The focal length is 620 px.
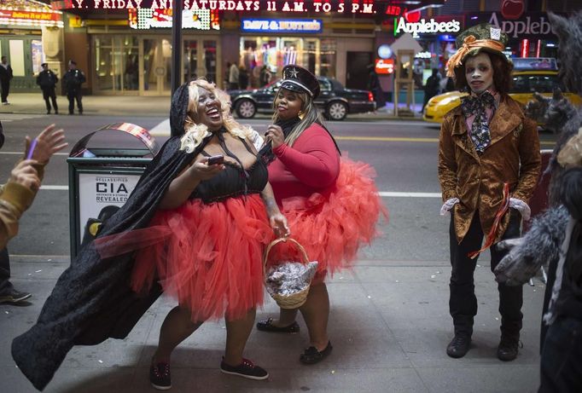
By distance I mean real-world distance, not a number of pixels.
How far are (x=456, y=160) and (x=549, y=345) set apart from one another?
1777mm

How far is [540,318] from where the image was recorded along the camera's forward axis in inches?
178

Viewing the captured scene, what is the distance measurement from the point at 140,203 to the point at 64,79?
1862cm

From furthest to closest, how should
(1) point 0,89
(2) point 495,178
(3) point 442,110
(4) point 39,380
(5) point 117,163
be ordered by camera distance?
(3) point 442,110
(1) point 0,89
(5) point 117,163
(2) point 495,178
(4) point 39,380

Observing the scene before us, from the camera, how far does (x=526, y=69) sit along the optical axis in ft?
59.0

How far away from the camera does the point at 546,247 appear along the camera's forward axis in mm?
2510

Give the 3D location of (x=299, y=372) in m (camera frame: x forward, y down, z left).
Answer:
(3.71, 1.05, -0.05)

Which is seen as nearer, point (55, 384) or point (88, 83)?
point (55, 384)

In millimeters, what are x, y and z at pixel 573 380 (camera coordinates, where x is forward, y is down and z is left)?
(2152, 642, -982)

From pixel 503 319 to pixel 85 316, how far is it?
98.8 inches

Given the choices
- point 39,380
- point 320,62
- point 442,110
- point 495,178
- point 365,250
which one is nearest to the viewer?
point 39,380

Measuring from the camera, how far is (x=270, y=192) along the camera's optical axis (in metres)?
3.55

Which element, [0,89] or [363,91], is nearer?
[0,89]

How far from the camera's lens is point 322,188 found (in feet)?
12.3

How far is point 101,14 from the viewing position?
28.5 m

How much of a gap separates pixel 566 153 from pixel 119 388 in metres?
2.60

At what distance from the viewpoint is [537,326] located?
173 inches

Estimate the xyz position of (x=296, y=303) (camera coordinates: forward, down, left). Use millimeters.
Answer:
(3285, 567, -29)

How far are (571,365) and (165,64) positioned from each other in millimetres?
28696

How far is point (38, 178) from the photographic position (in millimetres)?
2512

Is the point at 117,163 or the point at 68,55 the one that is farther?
the point at 68,55

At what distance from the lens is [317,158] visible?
3.65 meters

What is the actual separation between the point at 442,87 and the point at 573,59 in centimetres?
2127
